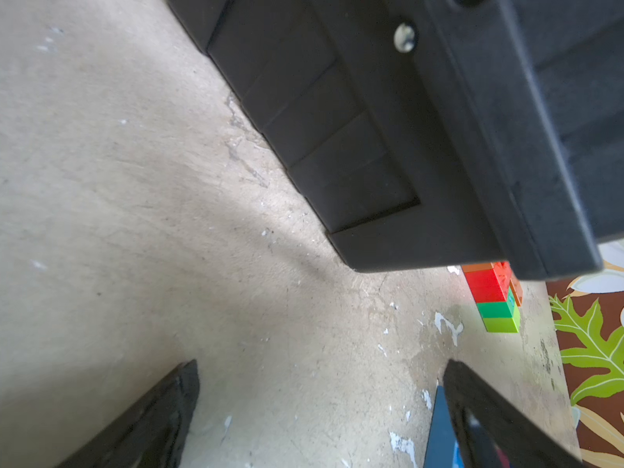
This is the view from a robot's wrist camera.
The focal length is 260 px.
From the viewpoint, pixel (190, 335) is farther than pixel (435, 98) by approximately 2.8 cm.
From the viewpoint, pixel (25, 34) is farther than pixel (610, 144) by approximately 2.5 cm.
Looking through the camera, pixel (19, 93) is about 8.8 cm away.
